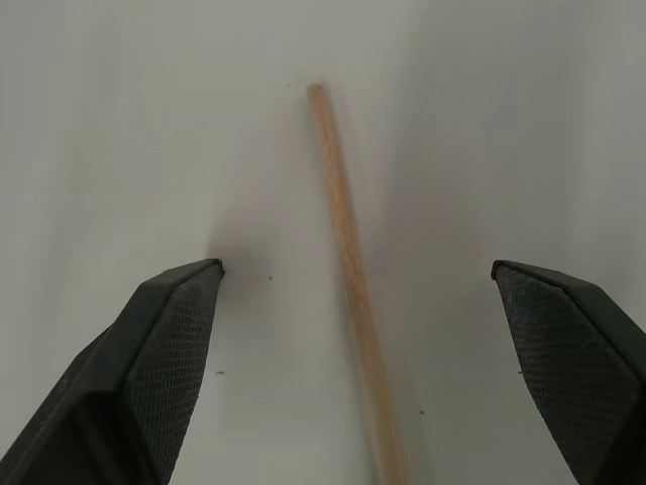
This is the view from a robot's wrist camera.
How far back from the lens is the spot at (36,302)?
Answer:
0.106 m
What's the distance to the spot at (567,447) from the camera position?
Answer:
0.072 m
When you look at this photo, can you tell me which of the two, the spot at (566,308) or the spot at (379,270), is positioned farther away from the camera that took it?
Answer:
the spot at (379,270)
